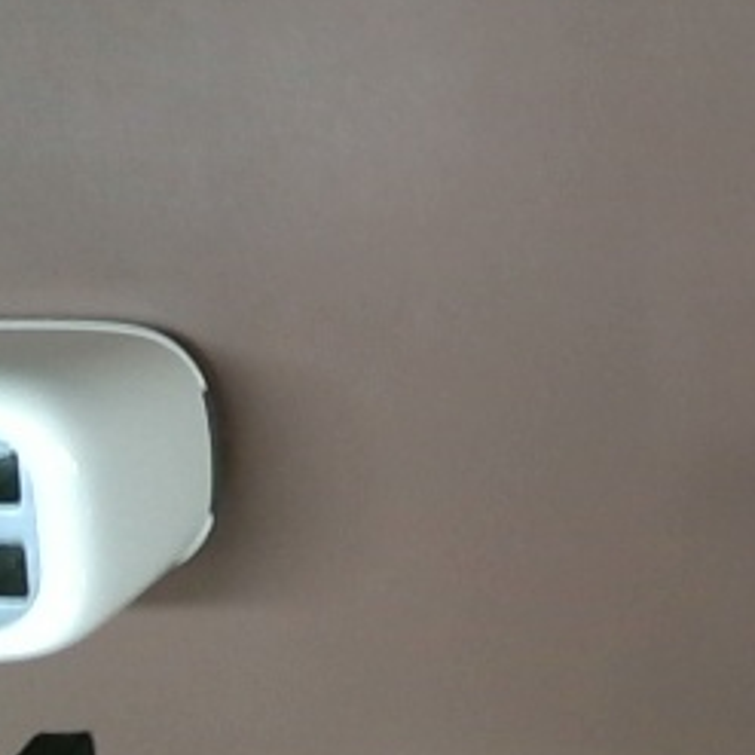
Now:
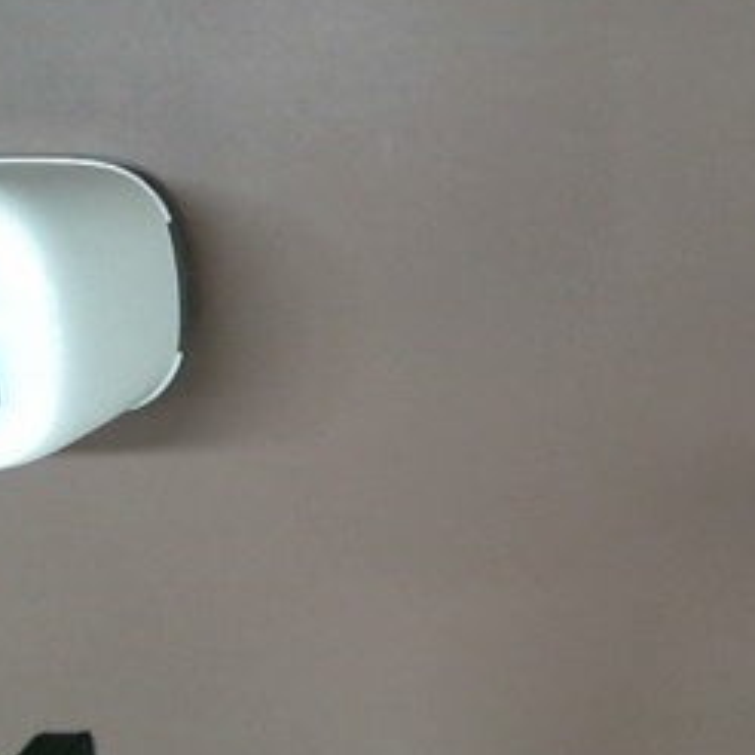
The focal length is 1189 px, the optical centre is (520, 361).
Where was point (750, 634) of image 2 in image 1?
out of view
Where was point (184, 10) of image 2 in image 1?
[223, 181]
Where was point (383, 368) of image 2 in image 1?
[412, 533]
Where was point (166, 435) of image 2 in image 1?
[199, 591]
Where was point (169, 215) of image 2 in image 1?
[204, 382]
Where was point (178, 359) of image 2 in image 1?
[209, 522]
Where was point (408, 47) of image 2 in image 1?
[441, 220]
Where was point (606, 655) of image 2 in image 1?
out of view
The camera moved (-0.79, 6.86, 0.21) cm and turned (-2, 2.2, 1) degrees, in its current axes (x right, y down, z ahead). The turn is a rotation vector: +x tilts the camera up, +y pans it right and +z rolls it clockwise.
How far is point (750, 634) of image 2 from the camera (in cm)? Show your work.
In image 1: out of view, so can't triangulate
Depth by eye ≈ 66.5 cm
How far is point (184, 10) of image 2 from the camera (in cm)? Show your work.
In image 1: (223, 181)
Lens distortion: small
Without the rotation = (223, 181) rotated by (2, -2.2, -1) degrees = (169, 142)
Disparity in y = 142 - 10 = 132 px
Pixels from centre = 142 - 361 = -219 px
Depth = (focal length × move down - pixels from centre × move ahead) / disparity = (1189 × 6.86 - (-219) × 0.21) / 132 = (8156.54 - (-45.99)) / 132 = 8202.53 / 132 = 62.1 cm
